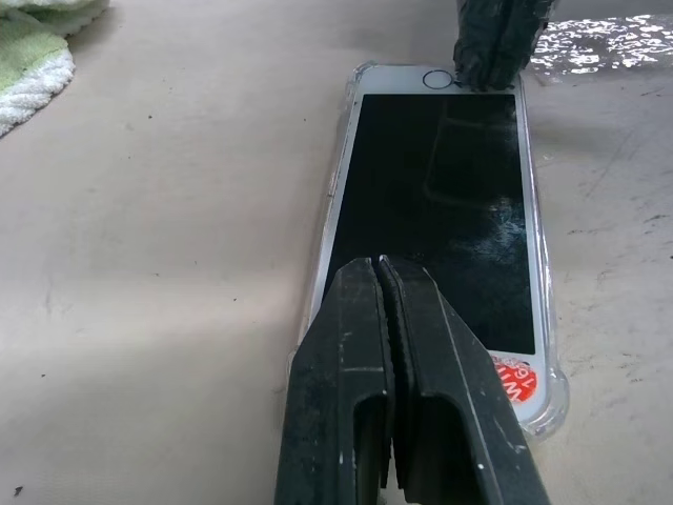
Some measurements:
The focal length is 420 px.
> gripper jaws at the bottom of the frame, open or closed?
closed, or very nearly
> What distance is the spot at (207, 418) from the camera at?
9.7 centimetres.
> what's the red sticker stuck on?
the white phone
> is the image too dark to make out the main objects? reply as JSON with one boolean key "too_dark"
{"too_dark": false}
